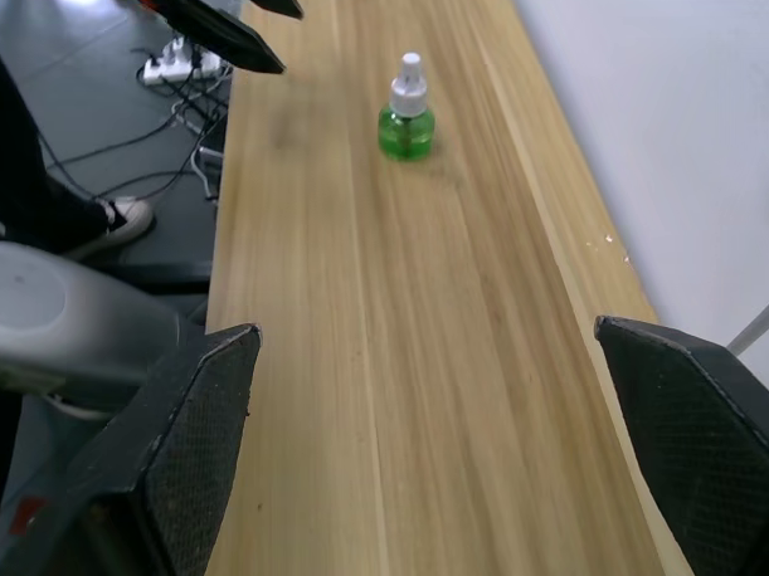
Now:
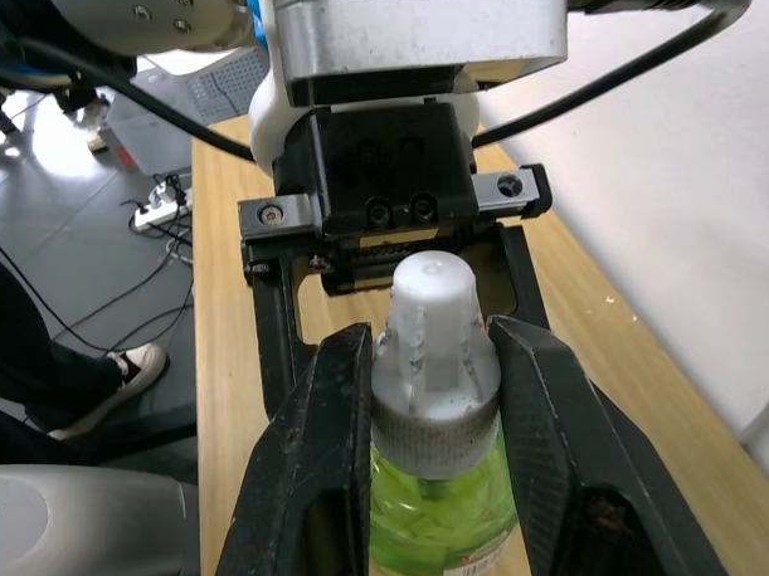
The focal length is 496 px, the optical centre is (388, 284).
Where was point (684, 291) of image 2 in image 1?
[679, 244]
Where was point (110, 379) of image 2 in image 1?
[95, 223]
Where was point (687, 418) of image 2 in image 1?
hidden
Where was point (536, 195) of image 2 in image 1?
moved
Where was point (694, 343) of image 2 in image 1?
[672, 292]
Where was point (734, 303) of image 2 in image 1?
[721, 260]
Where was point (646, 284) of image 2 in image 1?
[645, 233]
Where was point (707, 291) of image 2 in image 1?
[701, 246]
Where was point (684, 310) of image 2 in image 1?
[673, 261]
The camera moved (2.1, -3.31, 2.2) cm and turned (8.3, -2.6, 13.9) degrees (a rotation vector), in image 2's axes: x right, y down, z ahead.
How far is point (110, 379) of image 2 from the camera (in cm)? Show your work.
In image 1: (95, 223)
Lens distortion: small
With the camera's turn undone = (95, 223) rotated by (-8.3, 2.6, -13.9) degrees = (126, 363)
Shift in x = 126 - 110 = 16 px
Pixels from centre = 126 - 388 = -262 px
Depth = (focal length * move right - pixels from centre * move ahead) / shift = (496 * 2.1 - (-262) * 2.2) / 16 = (1041.6 - (-576.4)) / 16 = 1618 / 16 = 101.1 cm
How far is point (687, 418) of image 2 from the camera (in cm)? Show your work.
In image 1: hidden, so can't triangulate
Depth ~ 28.0 cm
